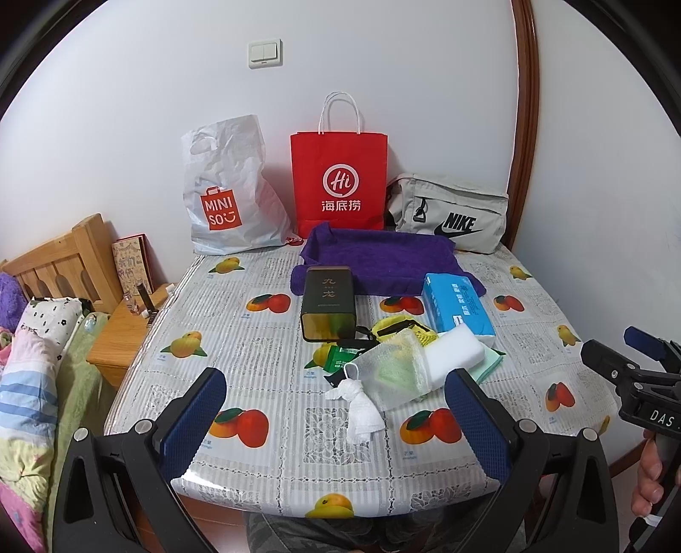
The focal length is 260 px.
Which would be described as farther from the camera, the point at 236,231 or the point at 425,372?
the point at 236,231

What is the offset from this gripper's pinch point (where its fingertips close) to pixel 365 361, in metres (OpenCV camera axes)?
(0.038, 0.052, 0.203)

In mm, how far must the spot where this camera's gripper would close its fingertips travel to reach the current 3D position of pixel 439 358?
206

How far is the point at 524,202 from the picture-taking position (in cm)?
69.0

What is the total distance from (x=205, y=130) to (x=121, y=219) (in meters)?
0.569

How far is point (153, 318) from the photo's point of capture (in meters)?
0.660

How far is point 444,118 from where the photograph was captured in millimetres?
584

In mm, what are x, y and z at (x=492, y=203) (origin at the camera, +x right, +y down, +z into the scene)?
(433, -256, 599)

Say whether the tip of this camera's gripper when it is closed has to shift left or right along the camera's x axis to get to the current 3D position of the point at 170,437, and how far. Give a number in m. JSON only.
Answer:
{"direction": "left", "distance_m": 0.051}

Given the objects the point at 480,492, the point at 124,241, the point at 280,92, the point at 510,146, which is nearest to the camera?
the point at 480,492

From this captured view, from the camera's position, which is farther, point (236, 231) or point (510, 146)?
point (510, 146)

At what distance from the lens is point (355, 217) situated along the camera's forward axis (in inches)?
25.34

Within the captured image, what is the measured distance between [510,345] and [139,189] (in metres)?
1.070

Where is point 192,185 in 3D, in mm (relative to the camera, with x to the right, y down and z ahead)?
(-316, -244, 477)

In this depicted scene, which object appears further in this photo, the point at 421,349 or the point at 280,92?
the point at 280,92

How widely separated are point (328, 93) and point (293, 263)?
1.535 ft

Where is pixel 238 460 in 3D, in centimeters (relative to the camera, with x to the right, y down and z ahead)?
(-11.5, 19.4, 24.9)

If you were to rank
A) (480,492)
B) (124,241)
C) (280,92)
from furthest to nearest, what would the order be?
(124,241)
(280,92)
(480,492)

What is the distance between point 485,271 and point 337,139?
1.555 ft

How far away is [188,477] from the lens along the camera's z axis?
0.218m

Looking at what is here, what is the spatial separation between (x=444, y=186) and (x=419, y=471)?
0.622 metres

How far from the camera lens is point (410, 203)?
628 millimetres

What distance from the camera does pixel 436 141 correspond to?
24.80 inches

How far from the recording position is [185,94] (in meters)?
0.478

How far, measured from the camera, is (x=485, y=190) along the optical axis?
1.972 ft

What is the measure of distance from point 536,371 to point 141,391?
2.111 feet

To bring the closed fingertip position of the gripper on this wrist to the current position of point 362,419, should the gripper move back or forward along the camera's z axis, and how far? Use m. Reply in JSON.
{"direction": "forward", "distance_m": 0.150}
